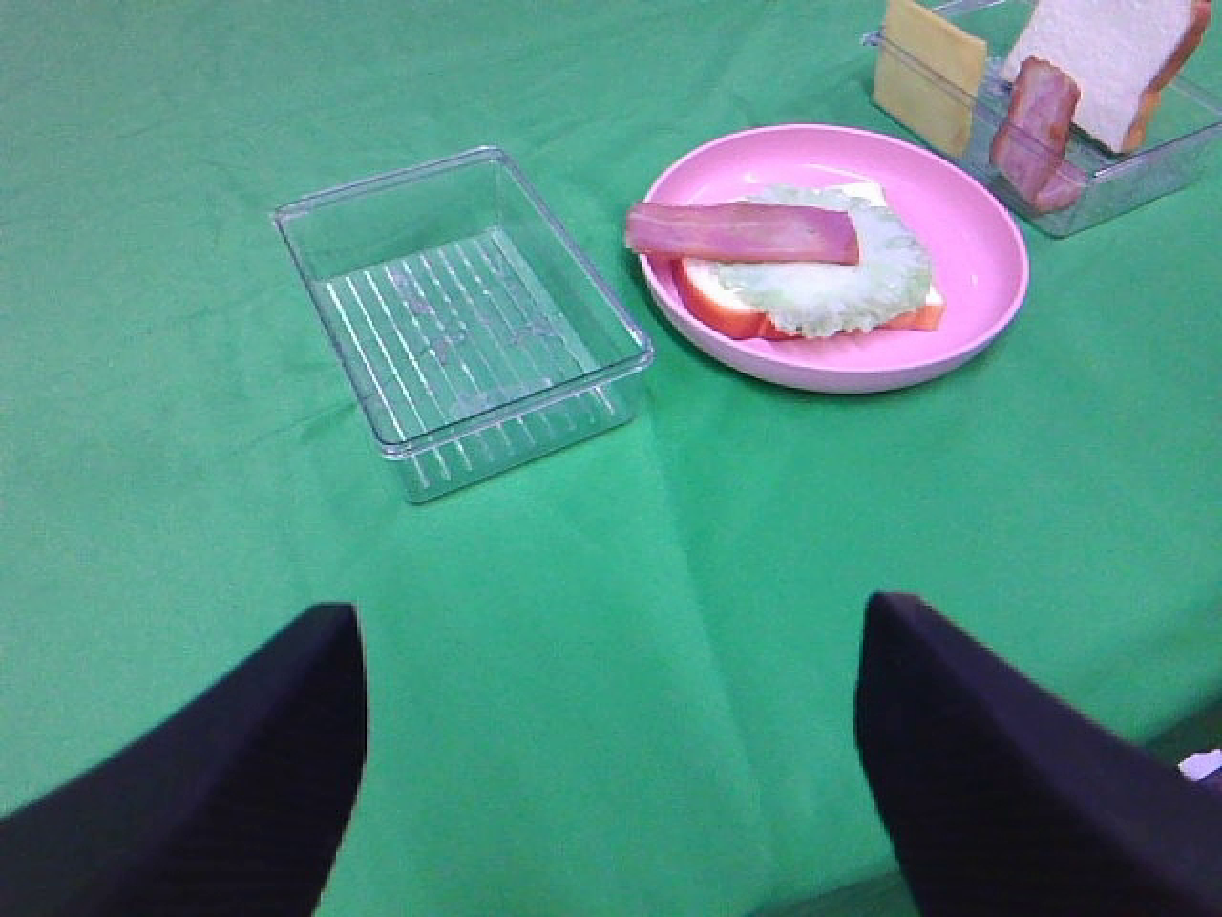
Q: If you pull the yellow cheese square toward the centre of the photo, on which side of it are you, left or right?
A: left
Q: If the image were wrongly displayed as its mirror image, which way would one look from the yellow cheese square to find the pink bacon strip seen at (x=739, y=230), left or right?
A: right
